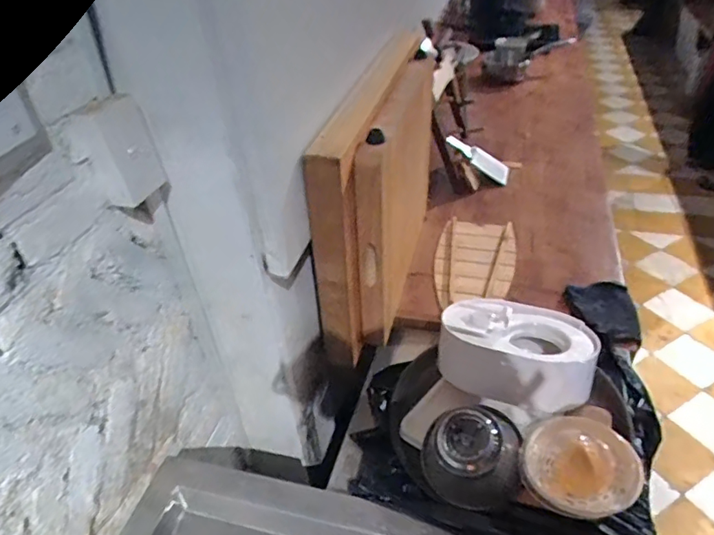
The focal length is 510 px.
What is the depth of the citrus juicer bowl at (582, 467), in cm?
65.8
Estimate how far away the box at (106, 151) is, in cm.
62.2
